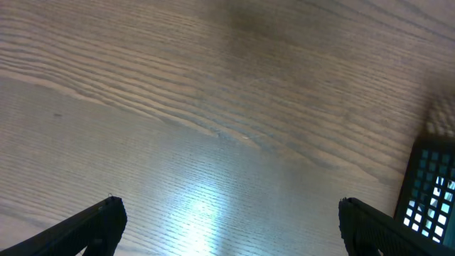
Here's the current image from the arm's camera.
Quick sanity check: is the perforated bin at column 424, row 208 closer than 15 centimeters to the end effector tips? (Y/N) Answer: N
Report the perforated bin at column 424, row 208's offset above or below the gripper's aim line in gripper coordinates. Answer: down by 13.5 centimeters
